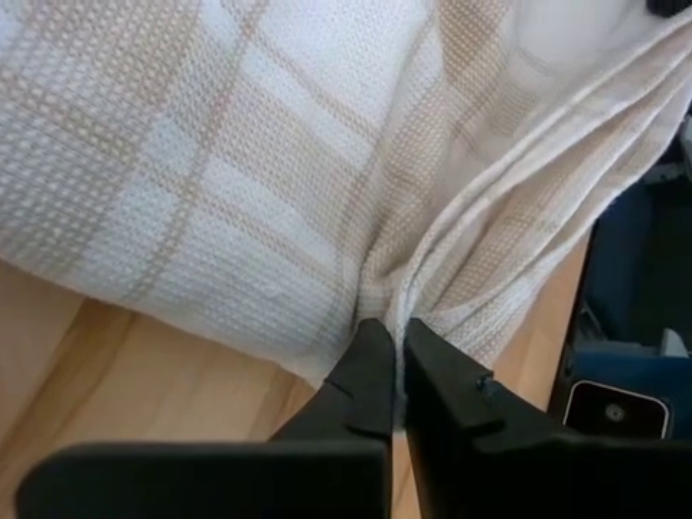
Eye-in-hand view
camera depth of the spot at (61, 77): 2.6 in
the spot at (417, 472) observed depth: 3.2 in
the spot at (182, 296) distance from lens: 3.4 in
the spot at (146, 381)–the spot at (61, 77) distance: 2.1 in
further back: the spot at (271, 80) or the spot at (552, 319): the spot at (552, 319)
